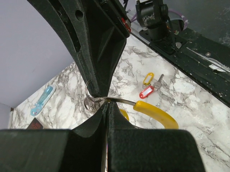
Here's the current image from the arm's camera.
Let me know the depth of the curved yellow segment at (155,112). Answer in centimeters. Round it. ~17cm.
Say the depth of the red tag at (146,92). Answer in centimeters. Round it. ~41cm.
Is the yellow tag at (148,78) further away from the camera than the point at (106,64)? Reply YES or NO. YES.
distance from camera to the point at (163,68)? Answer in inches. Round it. ~17in.
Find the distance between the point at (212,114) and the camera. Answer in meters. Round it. ~0.31m.
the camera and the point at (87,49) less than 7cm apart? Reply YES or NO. NO.
